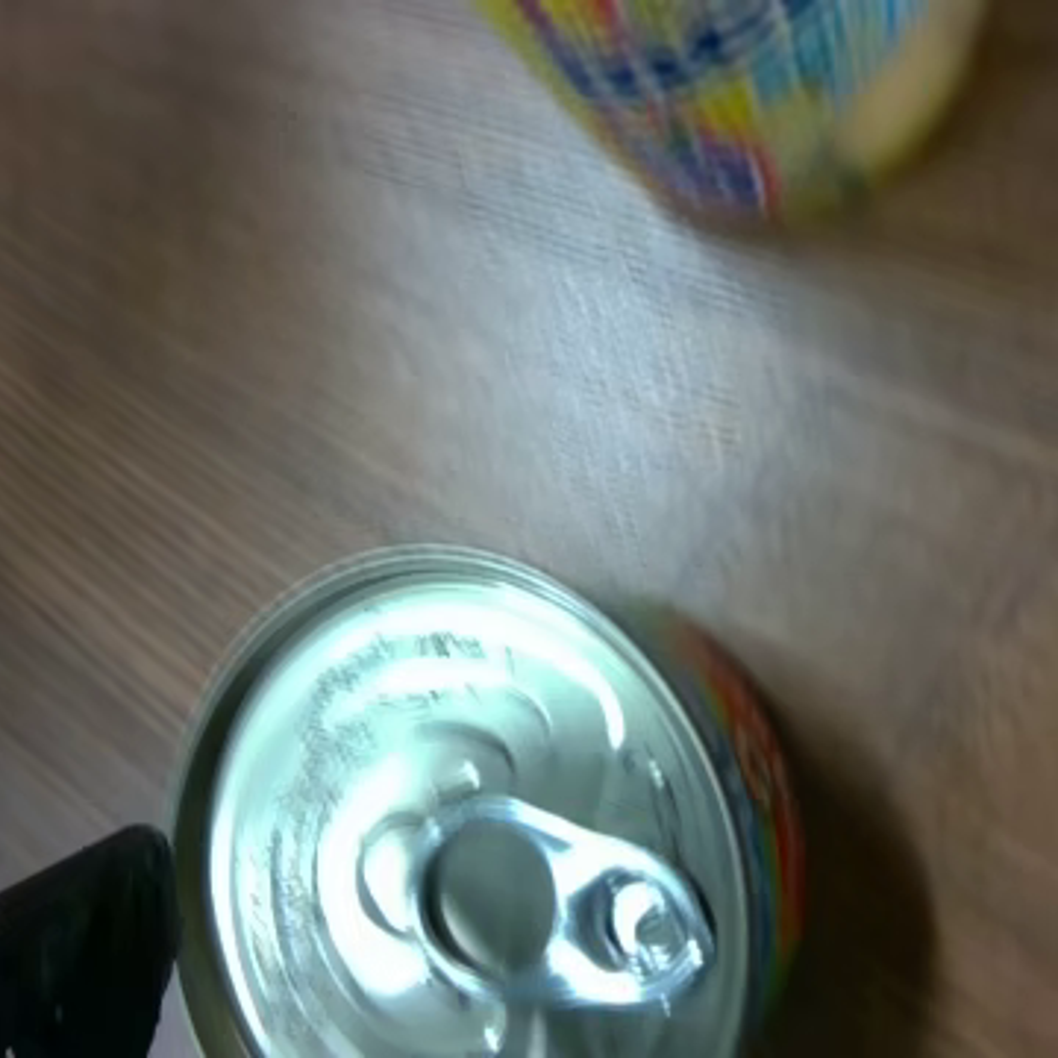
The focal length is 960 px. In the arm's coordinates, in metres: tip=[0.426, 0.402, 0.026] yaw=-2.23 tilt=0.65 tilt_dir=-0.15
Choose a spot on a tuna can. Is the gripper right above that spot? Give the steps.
Tuna can: pixel (486, 841)
Where the gripper would land: (644, 870)
Error right in the image ≈ -0.019 m
Error up in the image ≈ 0.000 m
Image right, in the arm's axes = (cos(yaw), sin(yaw)) = (cos(-2.23), sin(-2.23)) = (-0.612, -0.790)
Image up, in the arm's axes = (-sin(yaw), cos(yaw)) = (0.790, -0.612)
Move = error right * image right + error up * image up = -0.019 * (-0.612, -0.790) + 0.000 * (0.790, -0.612) = (0.012, 0.015) m
New position = tip + move = (0.426, 0.402) + (0.012, 0.015) = (0.438, 0.417) m
Distance to move = sqrt(0.012^2 + 0.015^2) = 0.019 m
Lined up (within 0.02 m)? 0.019 < 0.02, so yes
